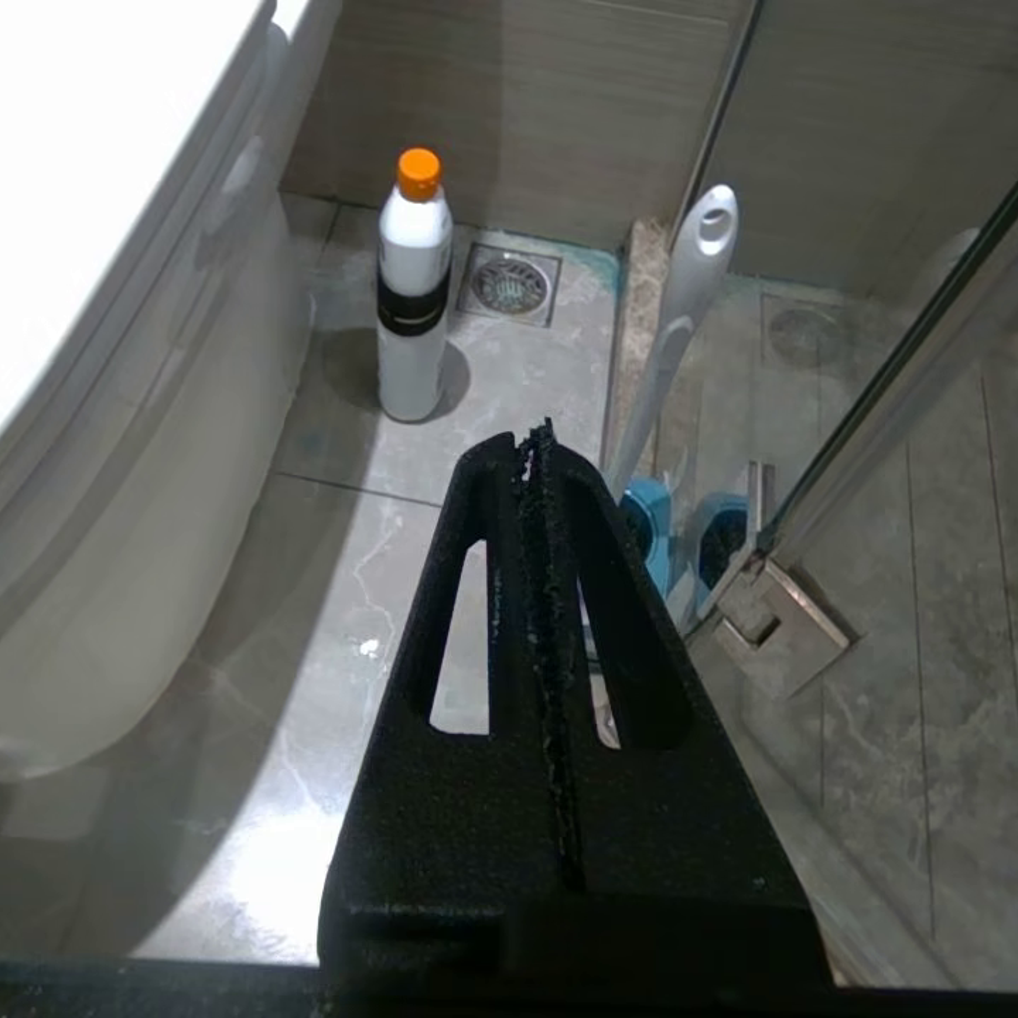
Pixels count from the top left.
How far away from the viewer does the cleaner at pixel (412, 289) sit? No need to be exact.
0.72 meters
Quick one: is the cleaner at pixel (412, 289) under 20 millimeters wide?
nope
